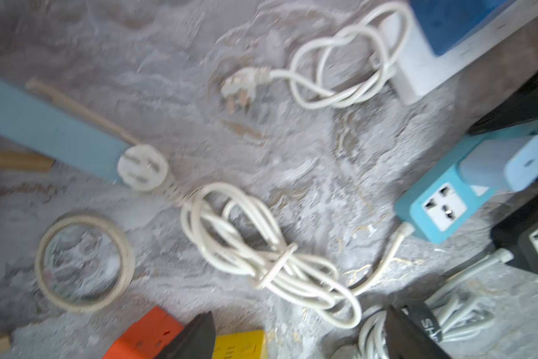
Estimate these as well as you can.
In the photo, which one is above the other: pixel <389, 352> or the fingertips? In the photo, the fingertips are above pixel <389, 352>.
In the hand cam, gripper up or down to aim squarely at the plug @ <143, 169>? Up, as the camera sees it.
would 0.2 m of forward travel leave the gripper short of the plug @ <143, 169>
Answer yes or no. no
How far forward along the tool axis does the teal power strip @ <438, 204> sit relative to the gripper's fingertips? 0.122 m more.
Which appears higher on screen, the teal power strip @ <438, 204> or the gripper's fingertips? The teal power strip @ <438, 204> is higher in the picture.
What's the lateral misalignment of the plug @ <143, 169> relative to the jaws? Looks like 0.124 m left.
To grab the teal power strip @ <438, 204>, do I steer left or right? right
